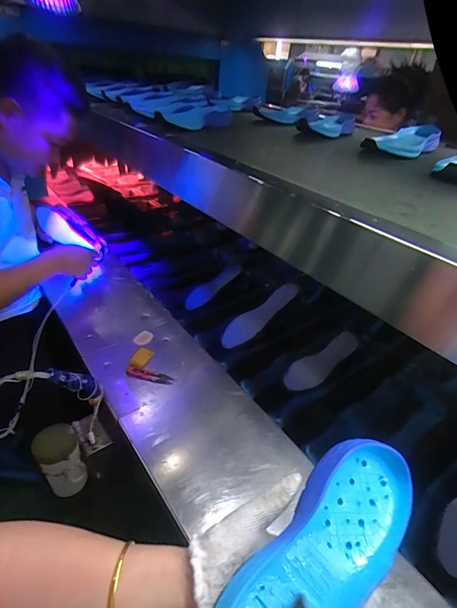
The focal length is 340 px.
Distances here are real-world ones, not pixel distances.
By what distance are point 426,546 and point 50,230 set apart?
44.79 inches

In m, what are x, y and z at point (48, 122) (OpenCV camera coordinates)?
(-0.755, -0.763, 1.427)

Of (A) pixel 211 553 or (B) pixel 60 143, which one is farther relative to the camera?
(B) pixel 60 143

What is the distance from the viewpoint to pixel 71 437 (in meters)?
0.655

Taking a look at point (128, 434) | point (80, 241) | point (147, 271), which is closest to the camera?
point (128, 434)

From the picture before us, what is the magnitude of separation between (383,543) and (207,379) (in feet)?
1.533

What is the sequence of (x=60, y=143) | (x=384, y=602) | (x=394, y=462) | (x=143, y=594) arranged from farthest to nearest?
(x=60, y=143)
(x=384, y=602)
(x=394, y=462)
(x=143, y=594)

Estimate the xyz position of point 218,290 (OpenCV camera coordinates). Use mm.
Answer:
(-30, -41, 1040)

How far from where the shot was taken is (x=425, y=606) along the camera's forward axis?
1.469 feet

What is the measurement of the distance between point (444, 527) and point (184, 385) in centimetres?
50.9

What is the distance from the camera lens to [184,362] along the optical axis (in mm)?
772

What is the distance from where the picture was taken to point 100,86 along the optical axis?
4.003 ft

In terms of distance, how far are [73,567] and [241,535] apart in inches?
5.70

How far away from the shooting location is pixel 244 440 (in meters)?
0.618

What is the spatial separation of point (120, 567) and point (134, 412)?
14.79 inches

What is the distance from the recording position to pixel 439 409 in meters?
0.759

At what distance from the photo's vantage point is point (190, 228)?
1.604 m

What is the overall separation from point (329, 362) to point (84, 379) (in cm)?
53.7

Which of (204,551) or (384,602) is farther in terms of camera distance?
(384,602)

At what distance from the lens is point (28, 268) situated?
81.3 cm

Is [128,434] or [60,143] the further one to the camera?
[60,143]

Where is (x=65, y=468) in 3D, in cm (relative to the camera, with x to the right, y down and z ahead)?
(-30.4, 30.7, 63.5)

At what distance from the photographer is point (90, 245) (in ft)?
3.333
